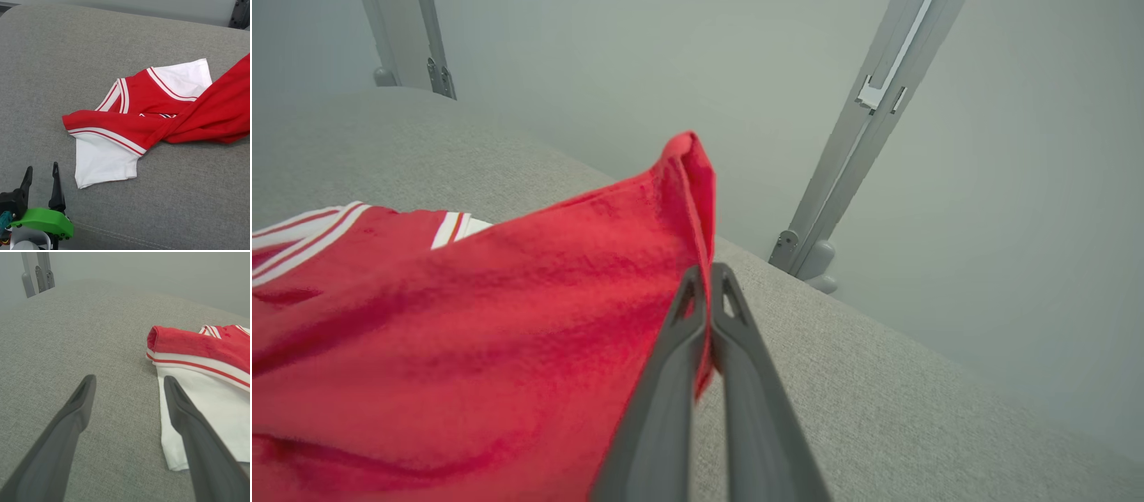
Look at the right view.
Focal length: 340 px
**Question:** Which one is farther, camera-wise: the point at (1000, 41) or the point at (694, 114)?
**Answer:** the point at (694, 114)

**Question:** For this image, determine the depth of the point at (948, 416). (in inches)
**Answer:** 9.5 inches

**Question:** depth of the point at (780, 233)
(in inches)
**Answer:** 25.1 inches

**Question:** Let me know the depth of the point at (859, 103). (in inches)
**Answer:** 18.8 inches

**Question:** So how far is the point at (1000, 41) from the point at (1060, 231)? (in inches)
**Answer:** 10.2 inches

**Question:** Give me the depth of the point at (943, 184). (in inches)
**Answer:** 18.8 inches

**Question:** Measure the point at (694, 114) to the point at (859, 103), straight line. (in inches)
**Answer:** 10.5 inches

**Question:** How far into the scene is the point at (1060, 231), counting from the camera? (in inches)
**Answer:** 16.9 inches

